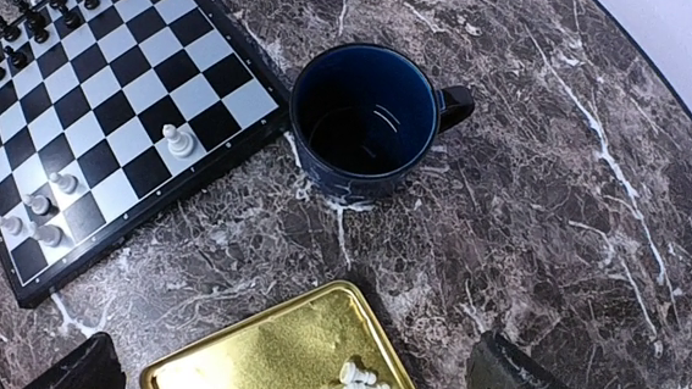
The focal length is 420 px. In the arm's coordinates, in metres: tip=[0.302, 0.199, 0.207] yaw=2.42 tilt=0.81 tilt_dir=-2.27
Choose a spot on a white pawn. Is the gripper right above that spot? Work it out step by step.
White pawn: pixel (178, 140)
Going straight down, the gripper lands at: (303, 324)
Error right in the image ≈ -0.088 m
Error up in the image ≈ 0.126 m
Image right, in the arm's axes = (cos(yaw), sin(yaw)) = (cos(2.42), sin(2.42)) = (-0.751, 0.661)
Image up, in the arm's axes = (-sin(yaw), cos(yaw)) = (-0.661, -0.751)
Move = error right × image right + error up × image up = -0.088 × (-0.751, 0.661) + 0.126 × (-0.661, -0.751) = (-0.017, -0.153) m
New position = tip + move = (0.302, 0.199) + (-0.017, -0.153) = (0.285, 0.046) m
Length of the move = √((-0.017)² + (-0.153)²) = 0.154 m
Lined up (within 0.02 m)? 0.154 ≥ 0.02, so no
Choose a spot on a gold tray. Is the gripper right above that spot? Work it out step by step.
Gold tray: pixel (252, 381)
Going straight down, the gripper lands at: (303, 324)
Error right in the image ≈ -0.036 m
Error up in the image ≈ -0.042 m
Image right, in the arm's axes = (cos(yaw), sin(yaw)) = (cos(2.42), sin(2.42)) = (-0.751, 0.661)
Image up, in the arm's axes = (-sin(yaw), cos(yaw)) = (-0.661, -0.751)
Move = error right × image right + error up × image up = -0.036 × (-0.751, 0.661) + (-0.042) × (-0.661, -0.751) = (0.055, 0.008) m
New position = tip + move = (0.302, 0.199) + (0.055, 0.008) = (0.357, 0.207) m
Length of the move = √(0.055² + 0.008²) = 0.056 m
Lined up (within 0.02 m)? 0.056 ≥ 0.02, so no
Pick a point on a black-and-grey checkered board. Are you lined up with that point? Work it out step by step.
Black-and-grey checkered board: pixel (156, 57)
Going straight down, the gripper lands at: (303, 324)
Error right in the image ≈ -0.124 m
Error up in the image ≈ 0.211 m
Image right, in the arm's axes = (cos(yaw), sin(yaw)) = (cos(2.42), sin(2.42)) = (-0.751, 0.661)
Image up, in the arm's axes = (-sin(yaw), cos(yaw)) = (-0.661, -0.751)
Move = error right × image right + error up × image up = -0.124 × (-0.751, 0.661) + 0.211 × (-0.661, -0.751) = (-0.046, -0.240) m
New position = tip + move = (0.302, 0.199) + (-0.046, -0.240) = (0.256, -0.041) m
Length of the move = √((-0.046)² + (-0.240)²) = 0.244 m
Lined up (within 0.02 m)? 0.244 ≥ 0.02, so no
